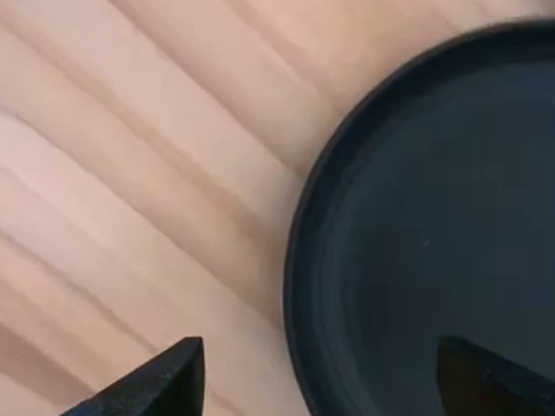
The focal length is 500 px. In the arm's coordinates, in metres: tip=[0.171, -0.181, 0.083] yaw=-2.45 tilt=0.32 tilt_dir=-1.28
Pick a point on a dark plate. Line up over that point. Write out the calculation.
Dark plate: pixel (528, 267)
Spot straight below the gripper: (280, 305)
Gap right in the image ~ 0.105 m
Gap up in the image ~ 0.013 m
Image right, in the arm's axes = (cos(yaw), sin(yaw)) = (cos(-2.45), sin(-2.45)) = (-0.770, -0.638)
Image up, in the arm's axes = (-sin(yaw), cos(yaw)) = (0.638, -0.770)
Move = gap right * image right + gap up * image up = 0.105 * (-0.770, -0.638) + 0.013 * (0.638, -0.770) = (-0.073, -0.077) m
New position = tip + move = (0.171, -0.181) + (-0.073, -0.077) = (0.098, -0.258) m
Distance to move = sqrt((-0.073)**2 + (-0.077)**2) = 0.106 m
Lined up before moving (within 0.02 m)? 0.106 >= 0.02, so no
